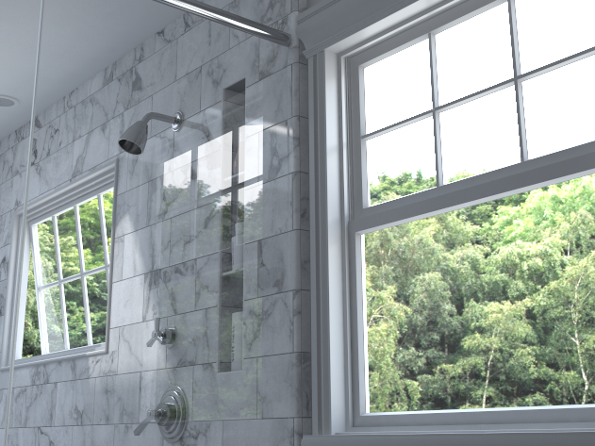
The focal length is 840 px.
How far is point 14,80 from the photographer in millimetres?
6439

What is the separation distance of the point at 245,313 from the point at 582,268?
9.63 metres

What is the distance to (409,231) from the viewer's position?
1492 centimetres

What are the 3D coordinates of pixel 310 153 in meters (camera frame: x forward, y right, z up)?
(2.27, 0.04, 0.19)

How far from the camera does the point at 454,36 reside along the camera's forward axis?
12.9ft

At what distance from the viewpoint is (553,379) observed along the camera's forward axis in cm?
1321

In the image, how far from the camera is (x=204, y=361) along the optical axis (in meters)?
5.21

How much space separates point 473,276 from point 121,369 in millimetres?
9903

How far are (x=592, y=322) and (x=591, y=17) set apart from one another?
10.7m

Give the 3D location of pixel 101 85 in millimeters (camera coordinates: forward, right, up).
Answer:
(6603, -1530, 1078)

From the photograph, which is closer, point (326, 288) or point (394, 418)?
point (394, 418)

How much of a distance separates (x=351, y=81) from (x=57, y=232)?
4.37 meters

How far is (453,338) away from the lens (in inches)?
552

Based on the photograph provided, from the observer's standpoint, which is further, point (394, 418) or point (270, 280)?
point (270, 280)

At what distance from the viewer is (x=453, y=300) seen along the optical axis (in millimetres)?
14262

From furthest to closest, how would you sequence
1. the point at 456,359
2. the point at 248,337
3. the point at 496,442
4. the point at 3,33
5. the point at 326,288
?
the point at 456,359
the point at 3,33
the point at 248,337
the point at 326,288
the point at 496,442

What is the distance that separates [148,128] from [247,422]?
2.42 metres

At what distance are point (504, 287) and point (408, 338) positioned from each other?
6.05ft

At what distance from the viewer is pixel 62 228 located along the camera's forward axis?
6226 millimetres

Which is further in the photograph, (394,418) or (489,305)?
(489,305)

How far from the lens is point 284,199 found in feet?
19.6

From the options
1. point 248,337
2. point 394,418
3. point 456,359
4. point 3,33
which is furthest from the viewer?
point 456,359

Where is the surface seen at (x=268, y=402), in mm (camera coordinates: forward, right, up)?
(5092, -172, -1075)
